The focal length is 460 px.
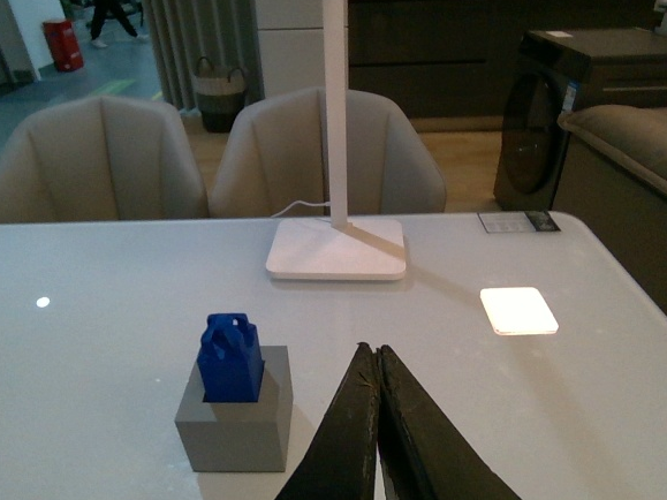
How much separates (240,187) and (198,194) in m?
0.088

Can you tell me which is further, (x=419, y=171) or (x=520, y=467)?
(x=419, y=171)

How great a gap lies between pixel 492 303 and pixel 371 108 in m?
0.495

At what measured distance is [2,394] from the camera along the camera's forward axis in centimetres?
51.5

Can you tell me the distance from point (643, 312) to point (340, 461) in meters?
0.702

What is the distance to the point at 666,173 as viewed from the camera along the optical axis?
3.735 feet

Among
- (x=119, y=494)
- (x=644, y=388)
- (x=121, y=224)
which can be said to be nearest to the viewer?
(x=119, y=494)

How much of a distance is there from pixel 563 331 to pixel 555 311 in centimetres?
4.1

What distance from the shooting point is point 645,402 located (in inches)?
19.39

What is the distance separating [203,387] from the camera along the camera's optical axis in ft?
1.357

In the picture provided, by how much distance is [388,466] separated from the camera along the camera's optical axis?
0.084m

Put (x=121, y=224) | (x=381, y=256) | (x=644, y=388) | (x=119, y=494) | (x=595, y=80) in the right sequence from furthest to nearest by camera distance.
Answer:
1. (x=595, y=80)
2. (x=121, y=224)
3. (x=381, y=256)
4. (x=644, y=388)
5. (x=119, y=494)

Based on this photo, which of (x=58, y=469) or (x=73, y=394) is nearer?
(x=58, y=469)

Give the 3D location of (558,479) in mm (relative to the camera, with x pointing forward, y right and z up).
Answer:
(421, 210, -215)

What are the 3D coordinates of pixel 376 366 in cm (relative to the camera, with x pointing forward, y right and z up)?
(8.9, 0.8, -2.3)

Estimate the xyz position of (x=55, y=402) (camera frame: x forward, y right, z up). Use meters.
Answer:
(0.503, -0.308, -0.169)

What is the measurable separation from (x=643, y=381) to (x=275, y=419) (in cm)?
42.6

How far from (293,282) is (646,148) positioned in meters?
1.092

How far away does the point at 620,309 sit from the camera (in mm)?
628

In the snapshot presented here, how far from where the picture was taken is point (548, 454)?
0.443 metres

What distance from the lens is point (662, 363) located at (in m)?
0.541

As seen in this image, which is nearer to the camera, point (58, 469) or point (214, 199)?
point (58, 469)

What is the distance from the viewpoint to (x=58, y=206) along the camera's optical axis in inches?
38.52
